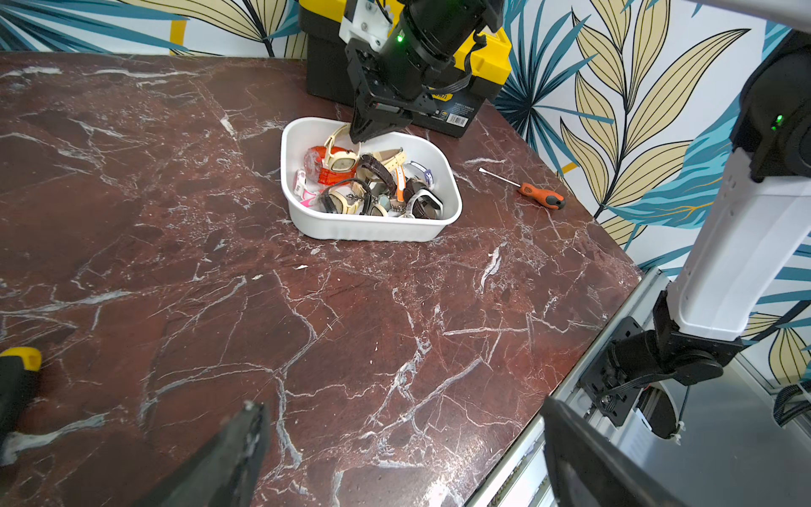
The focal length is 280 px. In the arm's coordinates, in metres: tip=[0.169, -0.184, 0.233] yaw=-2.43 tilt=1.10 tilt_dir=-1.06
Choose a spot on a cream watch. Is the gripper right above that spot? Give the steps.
Cream watch: pixel (343, 162)
Going straight down, the gripper lands at: (317, 441)
Gap right in the image ~ -0.023 m (as if seen from straight overhead; perspective puts the point's pixel right of the landing spot)
Gap up in the image ~ 0.317 m
Image right, in the arm's axes = (cos(yaw), sin(yaw)) = (cos(-2.43), sin(-2.43)) = (-0.757, -0.653)
Image up, in the arm's axes = (-sin(yaw), cos(yaw)) = (0.653, -0.757)
Move = gap right * image right + gap up * image up = -0.023 * (-0.757, -0.653) + 0.317 * (0.653, -0.757) = (0.224, -0.225) m
Goal = tip + move = (0.169, -0.184) + (0.224, -0.225) = (0.393, -0.409) m
Distance to move = sqrt(0.224**2 + (-0.225)**2) = 0.317 m
Lined up (within 0.02 m)? 0.317 >= 0.02, so no
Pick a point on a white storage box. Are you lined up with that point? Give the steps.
White storage box: pixel (373, 230)
Going straight down, the gripper lands at: (317, 441)
Gap right in the image ~ 0.032 m
Gap up in the image ~ 0.225 m
Image right, in the arm's axes = (cos(yaw), sin(yaw)) = (cos(-2.43), sin(-2.43)) = (-0.757, -0.653)
Image up, in the arm's axes = (-sin(yaw), cos(yaw)) = (0.653, -0.757)
Move = gap right * image right + gap up * image up = 0.032 * (-0.757, -0.653) + 0.225 * (0.653, -0.757) = (0.123, -0.191) m
Goal = tip + move = (0.169, -0.184) + (0.123, -0.191) = (0.292, -0.375) m
Distance to move = sqrt(0.123**2 + (-0.191)**2) = 0.227 m
Lined up (within 0.02 m)? 0.227 >= 0.02, so no
